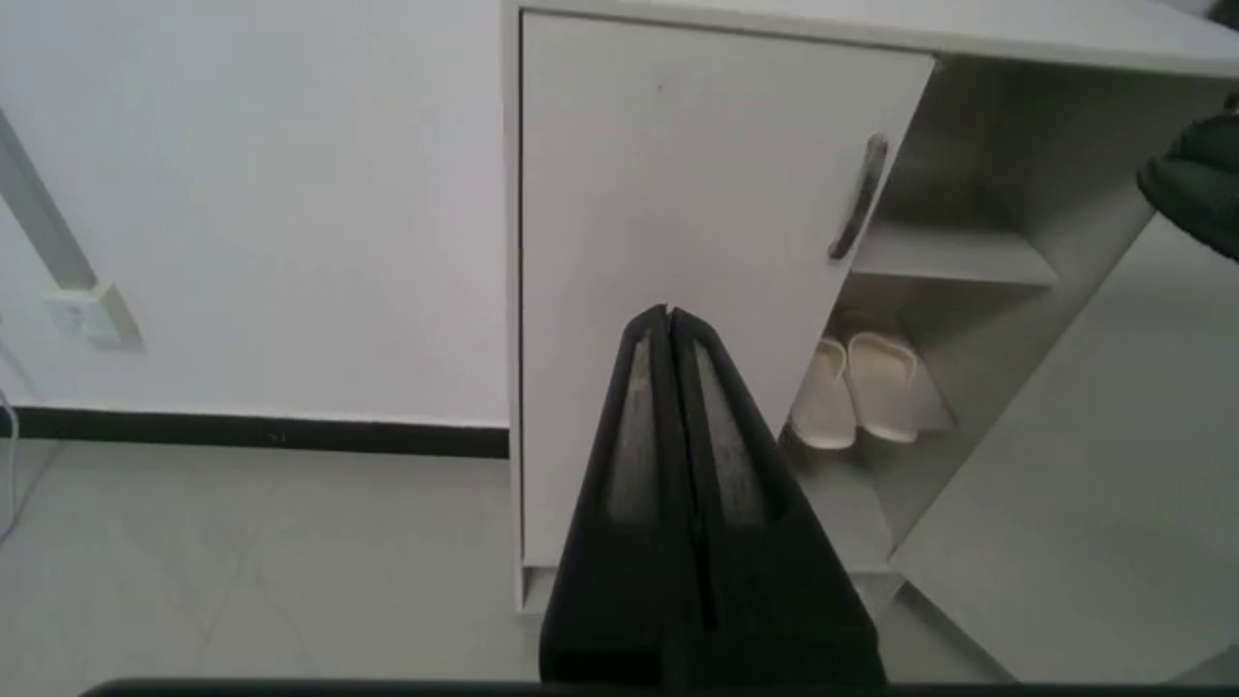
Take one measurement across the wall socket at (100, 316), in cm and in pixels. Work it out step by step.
Actual size ≈ 8.8 cm
Opposite edges: (58, 326), (128, 311)
Size in pixels = √((128 − 58)² + (326 − 311)²) = 72 px
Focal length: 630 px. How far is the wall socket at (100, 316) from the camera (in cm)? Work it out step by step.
Distance = focal length × actual size ÷ size in pixels = 630 × 8.8 ÷ 72 = 77.0 cm
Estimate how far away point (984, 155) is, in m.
0.67
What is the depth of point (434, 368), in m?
0.86
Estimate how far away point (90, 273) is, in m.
0.74
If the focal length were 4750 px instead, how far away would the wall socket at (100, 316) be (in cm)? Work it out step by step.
Distance = focal length × actual size ÷ size in pixels = 4750 × 8.8 ÷ 72 = 580.6 cm
